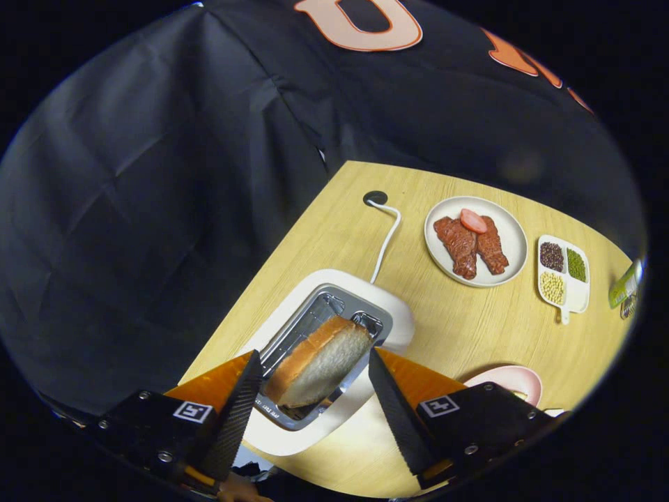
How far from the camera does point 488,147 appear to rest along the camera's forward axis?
443mm

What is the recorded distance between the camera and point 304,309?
0.208 metres

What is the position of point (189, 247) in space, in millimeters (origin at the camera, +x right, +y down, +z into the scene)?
(-486, -20, 665)

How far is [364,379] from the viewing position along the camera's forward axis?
0.145 meters

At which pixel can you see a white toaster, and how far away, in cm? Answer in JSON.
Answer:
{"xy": [393, 314], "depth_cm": 17.4}

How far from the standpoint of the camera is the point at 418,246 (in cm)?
40.7

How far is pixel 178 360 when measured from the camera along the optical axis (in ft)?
2.138

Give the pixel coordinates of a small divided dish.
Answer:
[563,272]

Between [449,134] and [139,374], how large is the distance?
1393 millimetres

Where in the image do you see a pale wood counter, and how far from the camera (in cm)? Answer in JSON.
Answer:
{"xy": [453, 335], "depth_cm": 29.1}

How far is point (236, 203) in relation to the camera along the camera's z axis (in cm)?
79.0

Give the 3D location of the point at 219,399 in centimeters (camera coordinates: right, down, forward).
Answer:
(-4.9, 7.5, 7.0)

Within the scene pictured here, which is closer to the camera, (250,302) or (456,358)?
(456,358)

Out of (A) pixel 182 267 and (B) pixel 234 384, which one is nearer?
(B) pixel 234 384

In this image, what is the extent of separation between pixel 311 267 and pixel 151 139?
25.10 inches

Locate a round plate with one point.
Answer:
(511, 234)

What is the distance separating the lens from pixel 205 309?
753mm

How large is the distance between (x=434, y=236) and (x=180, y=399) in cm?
43.4

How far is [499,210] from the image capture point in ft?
1.224

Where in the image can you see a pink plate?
(511,380)

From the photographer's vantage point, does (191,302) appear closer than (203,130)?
No

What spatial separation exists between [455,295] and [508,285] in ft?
0.353

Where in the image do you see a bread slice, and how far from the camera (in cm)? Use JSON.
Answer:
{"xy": [317, 362], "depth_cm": 12.7}
